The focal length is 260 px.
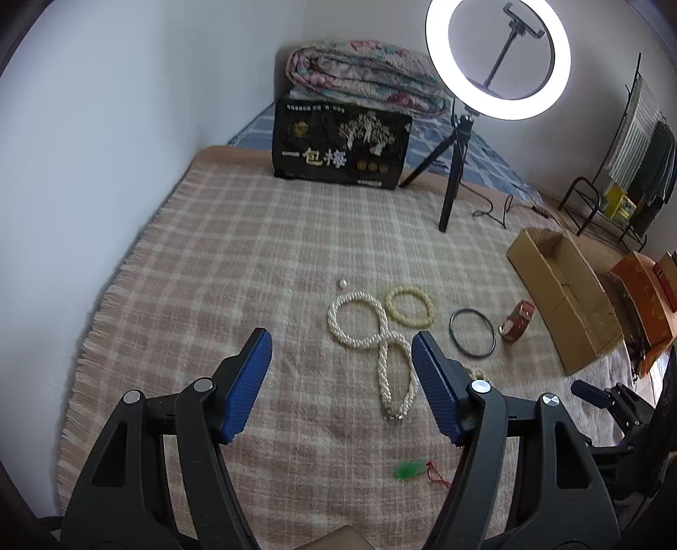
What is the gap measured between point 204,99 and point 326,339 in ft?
1.723

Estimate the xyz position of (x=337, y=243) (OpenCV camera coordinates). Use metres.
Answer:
(-0.003, -0.032, 0.356)

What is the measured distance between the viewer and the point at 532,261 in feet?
1.110

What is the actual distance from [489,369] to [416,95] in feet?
3.638

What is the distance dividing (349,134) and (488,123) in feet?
5.138

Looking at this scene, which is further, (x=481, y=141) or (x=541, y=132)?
(x=541, y=132)

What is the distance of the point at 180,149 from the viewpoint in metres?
0.384

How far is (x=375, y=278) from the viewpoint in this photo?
32.6cm

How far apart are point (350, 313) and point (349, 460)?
0.156 metres

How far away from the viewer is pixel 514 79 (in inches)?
10.27

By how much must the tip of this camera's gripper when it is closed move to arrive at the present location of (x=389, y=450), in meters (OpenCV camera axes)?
(0.046, 0.133, 0.063)

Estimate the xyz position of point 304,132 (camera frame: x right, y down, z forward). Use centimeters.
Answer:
(-5.9, -22.9, 39.9)

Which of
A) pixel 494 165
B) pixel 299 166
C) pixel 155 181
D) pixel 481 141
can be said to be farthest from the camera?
pixel 481 141

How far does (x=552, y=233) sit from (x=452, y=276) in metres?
0.281

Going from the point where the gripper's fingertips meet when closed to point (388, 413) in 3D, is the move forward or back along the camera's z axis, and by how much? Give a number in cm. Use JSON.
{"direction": "forward", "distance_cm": 8.6}

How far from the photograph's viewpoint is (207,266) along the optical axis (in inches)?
11.50

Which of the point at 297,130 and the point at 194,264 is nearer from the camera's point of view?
the point at 194,264

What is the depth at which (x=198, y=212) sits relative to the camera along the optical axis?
0.357 meters

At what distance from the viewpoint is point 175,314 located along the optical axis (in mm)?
242

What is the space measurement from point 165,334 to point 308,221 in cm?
24.8

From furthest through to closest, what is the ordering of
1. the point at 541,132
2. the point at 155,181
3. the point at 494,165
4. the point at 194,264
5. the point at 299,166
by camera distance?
the point at 541,132
the point at 494,165
the point at 299,166
the point at 155,181
the point at 194,264

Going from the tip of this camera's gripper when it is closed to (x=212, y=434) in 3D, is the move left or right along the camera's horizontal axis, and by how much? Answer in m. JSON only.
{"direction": "left", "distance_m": 0.035}

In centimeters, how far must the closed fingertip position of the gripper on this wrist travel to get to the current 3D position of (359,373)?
13.1

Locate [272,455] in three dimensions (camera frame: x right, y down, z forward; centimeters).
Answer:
(-5.7, 16.1, 17.5)

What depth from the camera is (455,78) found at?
0.283m

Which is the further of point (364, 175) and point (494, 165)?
point (494, 165)

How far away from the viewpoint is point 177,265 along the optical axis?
283mm
